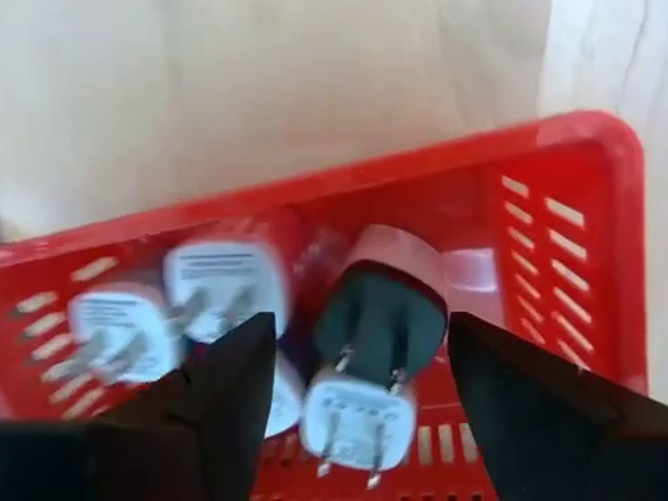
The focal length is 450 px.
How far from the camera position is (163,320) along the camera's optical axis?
0.375 ft

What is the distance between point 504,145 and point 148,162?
0.11 metres

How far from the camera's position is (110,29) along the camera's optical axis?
12.6cm

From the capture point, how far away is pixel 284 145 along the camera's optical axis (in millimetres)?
131

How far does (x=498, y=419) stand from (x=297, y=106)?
92 millimetres

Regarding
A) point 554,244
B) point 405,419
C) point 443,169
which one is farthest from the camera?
point 405,419

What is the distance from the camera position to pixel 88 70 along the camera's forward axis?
0.431 feet

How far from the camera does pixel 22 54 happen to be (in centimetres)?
13.3

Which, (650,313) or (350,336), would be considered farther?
(650,313)

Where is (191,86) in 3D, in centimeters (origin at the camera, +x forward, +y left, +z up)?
(12.9, 4.1, 4.7)

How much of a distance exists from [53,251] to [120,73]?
0.07 m

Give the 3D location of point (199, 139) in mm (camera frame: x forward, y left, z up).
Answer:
(134, 40, 33)

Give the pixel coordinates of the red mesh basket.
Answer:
(568,209)

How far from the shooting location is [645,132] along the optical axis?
0.12m

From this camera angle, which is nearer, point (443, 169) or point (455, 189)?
point (443, 169)

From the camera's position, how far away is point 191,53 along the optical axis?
0.411 feet

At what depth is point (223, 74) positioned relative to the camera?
0.13 meters

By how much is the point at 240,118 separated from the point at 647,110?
0.11 meters
